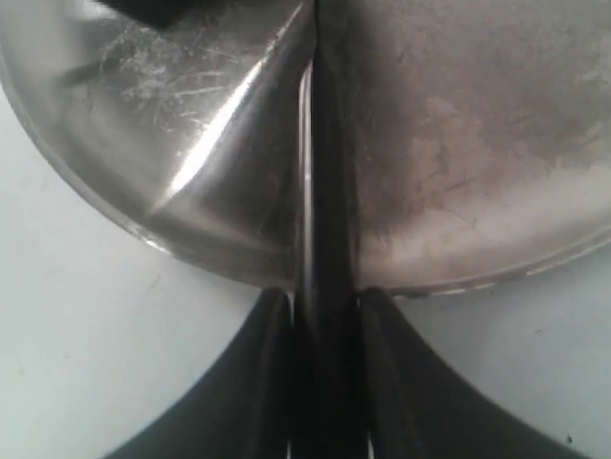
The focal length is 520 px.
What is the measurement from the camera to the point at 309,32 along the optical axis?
0.179 m

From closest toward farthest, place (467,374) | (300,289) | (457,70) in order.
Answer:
(300,289) < (467,374) < (457,70)

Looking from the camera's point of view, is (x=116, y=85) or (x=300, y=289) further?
(x=116, y=85)

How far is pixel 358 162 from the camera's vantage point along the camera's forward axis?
16.5cm

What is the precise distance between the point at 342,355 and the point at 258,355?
2.7 cm

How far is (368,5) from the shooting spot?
17.8cm

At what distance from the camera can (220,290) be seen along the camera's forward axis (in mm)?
162

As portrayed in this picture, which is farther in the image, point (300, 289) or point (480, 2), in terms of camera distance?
point (480, 2)

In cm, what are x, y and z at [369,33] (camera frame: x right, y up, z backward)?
(2.2, 6.6, -17.5)

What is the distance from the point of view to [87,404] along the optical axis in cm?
16.1

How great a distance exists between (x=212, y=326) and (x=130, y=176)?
56mm

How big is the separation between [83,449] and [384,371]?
0.113 metres

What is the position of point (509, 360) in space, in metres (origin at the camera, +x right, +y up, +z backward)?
(0.056, -0.036, -0.145)

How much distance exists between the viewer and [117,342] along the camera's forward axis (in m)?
0.164

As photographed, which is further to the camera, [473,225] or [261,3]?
[261,3]

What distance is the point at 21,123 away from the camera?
0.179m

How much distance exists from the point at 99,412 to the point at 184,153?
0.272 ft

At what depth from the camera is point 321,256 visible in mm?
119

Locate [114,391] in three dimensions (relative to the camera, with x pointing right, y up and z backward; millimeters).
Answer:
(-57, -48, -160)

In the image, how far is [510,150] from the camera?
0.158m

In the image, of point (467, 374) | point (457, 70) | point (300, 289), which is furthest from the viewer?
point (457, 70)

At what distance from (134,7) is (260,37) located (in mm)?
48

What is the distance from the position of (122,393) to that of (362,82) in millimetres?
122
